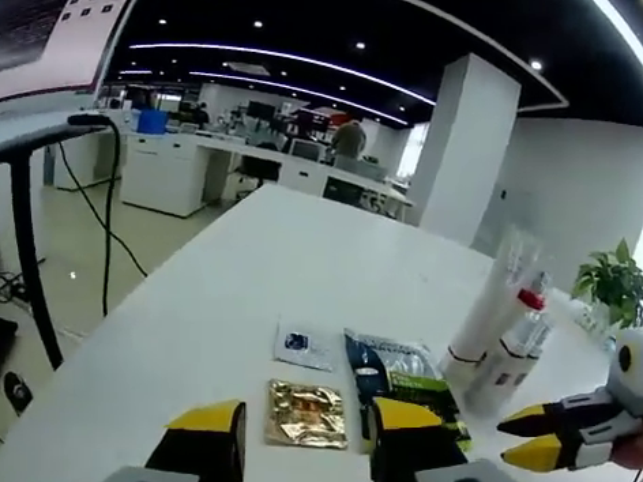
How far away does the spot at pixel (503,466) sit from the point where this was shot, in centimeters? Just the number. 16.5
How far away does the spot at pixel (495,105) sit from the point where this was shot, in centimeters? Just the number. 223.7
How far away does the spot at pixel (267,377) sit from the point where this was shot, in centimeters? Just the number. 21.7
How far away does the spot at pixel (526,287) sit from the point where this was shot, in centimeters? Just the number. 25.2
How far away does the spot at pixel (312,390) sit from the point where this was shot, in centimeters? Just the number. 21.8
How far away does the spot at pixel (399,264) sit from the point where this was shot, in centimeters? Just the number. 60.9
